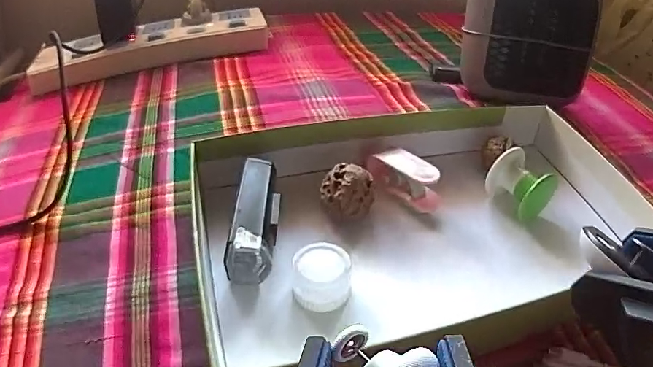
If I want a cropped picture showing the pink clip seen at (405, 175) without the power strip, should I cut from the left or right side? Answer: Left
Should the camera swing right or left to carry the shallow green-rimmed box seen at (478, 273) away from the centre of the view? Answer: Left
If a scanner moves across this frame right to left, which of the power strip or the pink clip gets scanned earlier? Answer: The pink clip
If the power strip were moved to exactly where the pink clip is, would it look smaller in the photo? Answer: No
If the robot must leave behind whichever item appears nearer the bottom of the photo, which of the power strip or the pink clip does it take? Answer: The power strip
